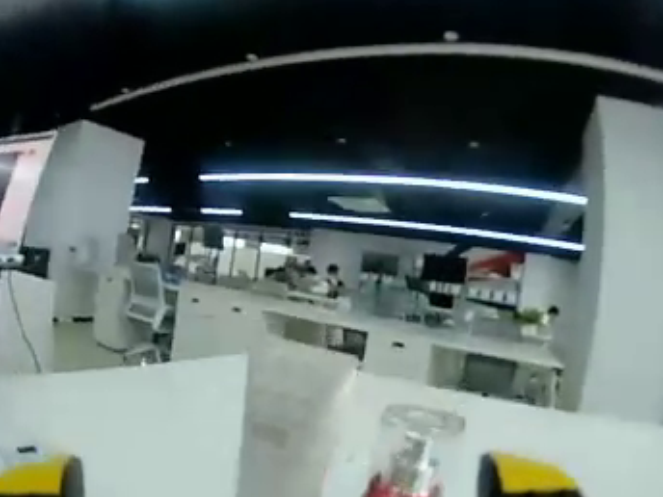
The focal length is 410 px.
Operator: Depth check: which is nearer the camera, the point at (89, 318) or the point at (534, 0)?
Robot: The point at (534, 0)
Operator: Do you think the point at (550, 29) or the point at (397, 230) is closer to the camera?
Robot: The point at (550, 29)
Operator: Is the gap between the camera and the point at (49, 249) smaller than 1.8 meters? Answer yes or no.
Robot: No
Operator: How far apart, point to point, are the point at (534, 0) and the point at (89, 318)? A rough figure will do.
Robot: 5.2 meters
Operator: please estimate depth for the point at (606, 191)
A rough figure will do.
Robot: 2.2 meters
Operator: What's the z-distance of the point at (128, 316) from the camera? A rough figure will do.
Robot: 3.4 meters
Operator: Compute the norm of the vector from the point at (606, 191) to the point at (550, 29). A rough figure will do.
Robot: 1.1 meters
